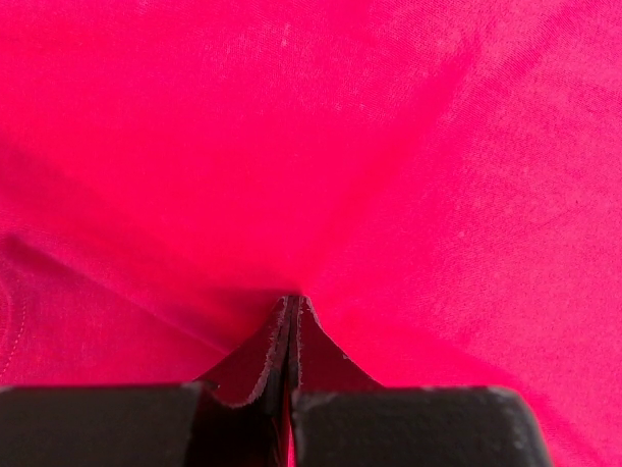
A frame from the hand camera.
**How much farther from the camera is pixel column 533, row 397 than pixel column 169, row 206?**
0.045 meters.

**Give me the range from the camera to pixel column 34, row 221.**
0.118 meters.

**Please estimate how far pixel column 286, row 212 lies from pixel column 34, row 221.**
0.076 meters.

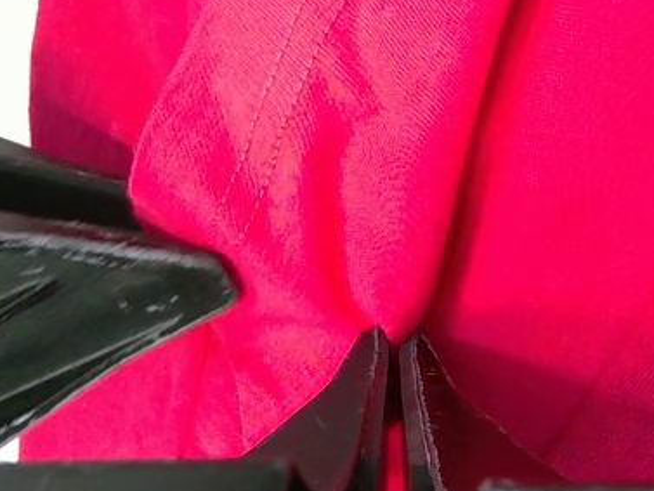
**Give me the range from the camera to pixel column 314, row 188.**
0.134 meters.

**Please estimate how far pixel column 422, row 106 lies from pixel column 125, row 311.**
0.071 meters.

